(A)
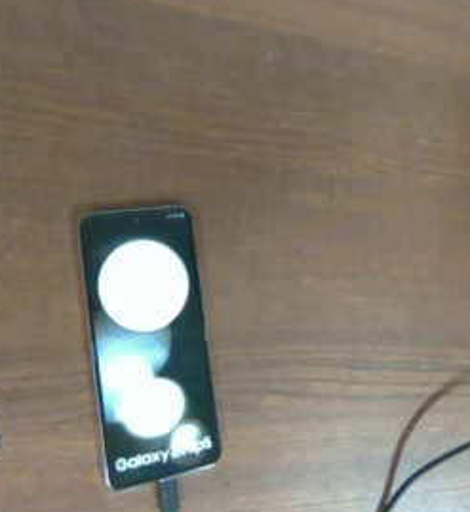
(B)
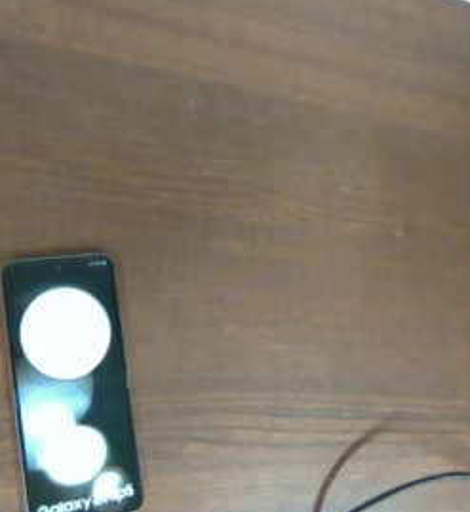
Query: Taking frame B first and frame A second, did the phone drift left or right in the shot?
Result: right
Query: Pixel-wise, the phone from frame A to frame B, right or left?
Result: left
